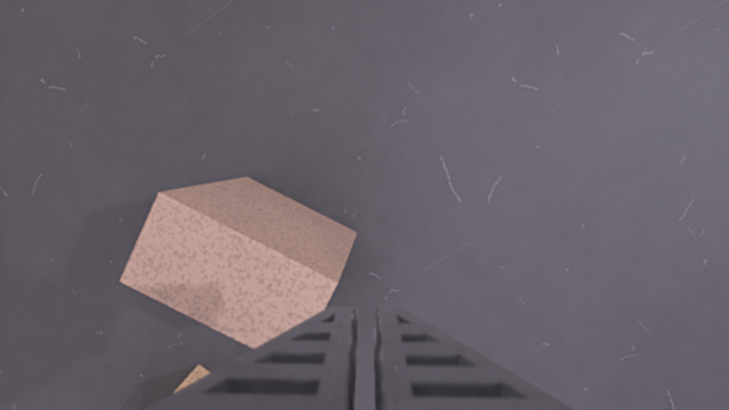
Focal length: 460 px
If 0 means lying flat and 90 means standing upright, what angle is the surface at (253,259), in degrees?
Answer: 0 degrees
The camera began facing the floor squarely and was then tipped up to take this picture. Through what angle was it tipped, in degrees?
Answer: 7 degrees
